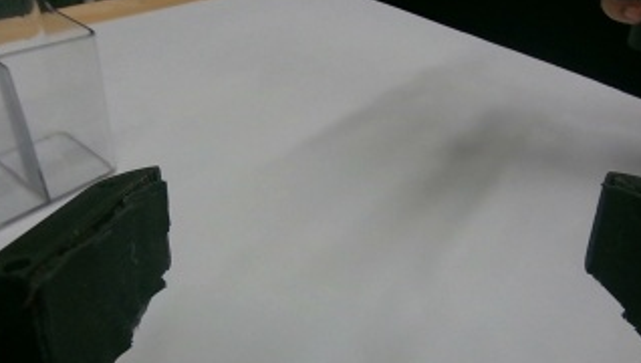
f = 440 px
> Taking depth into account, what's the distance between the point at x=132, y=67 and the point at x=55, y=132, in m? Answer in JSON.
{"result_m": 0.164}
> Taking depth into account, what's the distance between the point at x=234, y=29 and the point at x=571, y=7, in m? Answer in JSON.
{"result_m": 0.856}
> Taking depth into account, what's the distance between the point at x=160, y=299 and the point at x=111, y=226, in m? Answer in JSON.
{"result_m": 0.151}
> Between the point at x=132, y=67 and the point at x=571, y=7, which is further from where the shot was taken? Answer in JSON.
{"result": "point at x=571, y=7"}
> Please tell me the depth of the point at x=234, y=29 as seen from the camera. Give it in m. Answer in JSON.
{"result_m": 0.461}
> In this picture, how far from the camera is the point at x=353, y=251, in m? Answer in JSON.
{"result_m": 0.247}
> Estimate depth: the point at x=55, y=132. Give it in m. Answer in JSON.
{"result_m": 0.223}
